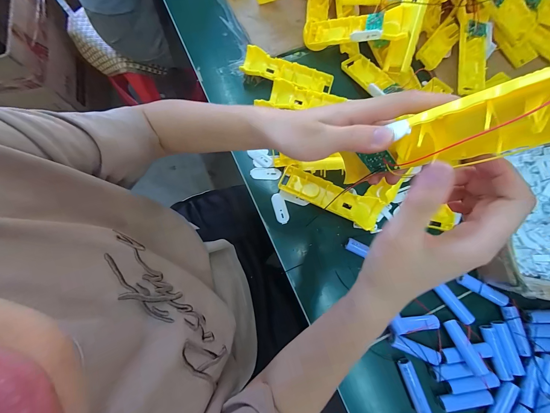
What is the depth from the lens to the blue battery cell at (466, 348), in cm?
33.2
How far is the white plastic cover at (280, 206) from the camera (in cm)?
39.6
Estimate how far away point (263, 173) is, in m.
0.408
